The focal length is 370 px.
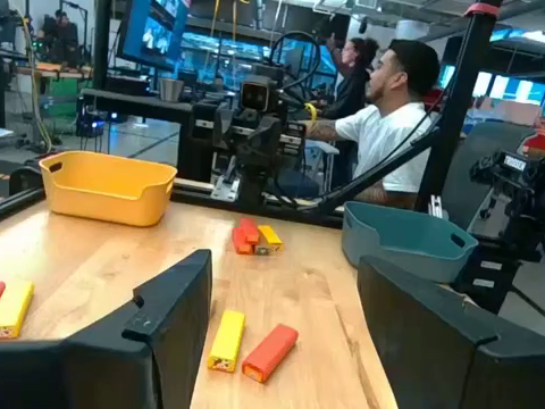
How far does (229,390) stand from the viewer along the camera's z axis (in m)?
0.314

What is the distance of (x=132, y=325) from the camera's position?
62 mm

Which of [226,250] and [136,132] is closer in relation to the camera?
[226,250]

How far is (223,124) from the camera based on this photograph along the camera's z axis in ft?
1.839

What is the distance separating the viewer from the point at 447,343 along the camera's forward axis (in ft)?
0.220

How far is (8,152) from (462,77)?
4327mm

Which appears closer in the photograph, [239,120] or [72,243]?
[72,243]

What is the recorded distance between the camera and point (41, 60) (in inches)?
157.62

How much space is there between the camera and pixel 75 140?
13.636 feet

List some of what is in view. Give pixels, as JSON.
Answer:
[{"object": "seated person", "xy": [394, 114]}]

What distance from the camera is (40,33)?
393.2 cm

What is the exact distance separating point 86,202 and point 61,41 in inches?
179.25

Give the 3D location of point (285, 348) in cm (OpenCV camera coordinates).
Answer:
(1.3, 14.3, 36.5)

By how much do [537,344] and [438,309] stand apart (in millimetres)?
16

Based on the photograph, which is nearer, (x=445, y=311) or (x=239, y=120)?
(x=445, y=311)

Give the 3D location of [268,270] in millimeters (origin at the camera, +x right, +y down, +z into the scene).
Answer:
(-6, 98, 541)

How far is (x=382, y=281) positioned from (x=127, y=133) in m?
4.687

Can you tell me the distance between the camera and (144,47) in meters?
1.331
